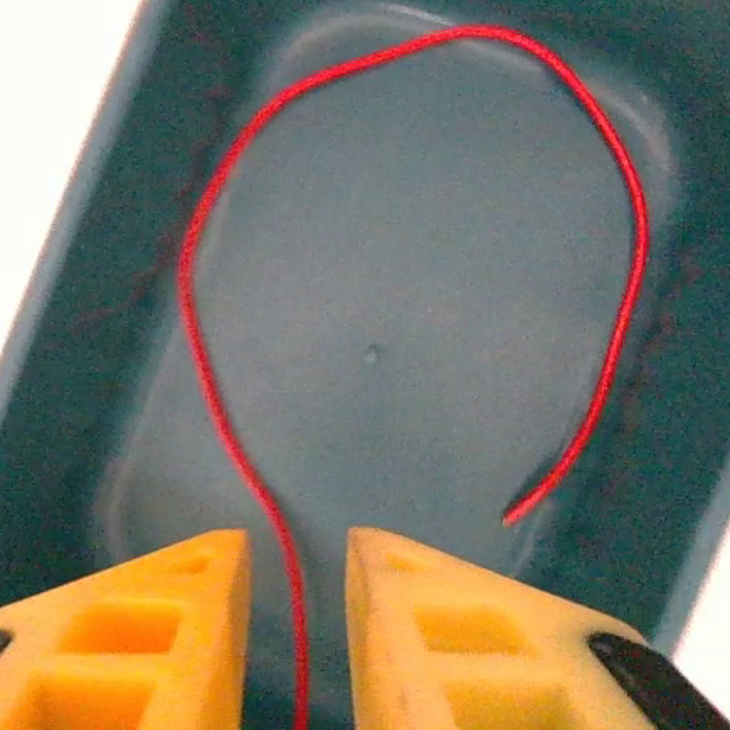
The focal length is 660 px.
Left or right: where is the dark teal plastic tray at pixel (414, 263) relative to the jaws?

Right

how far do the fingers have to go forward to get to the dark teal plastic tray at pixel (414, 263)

5.0in

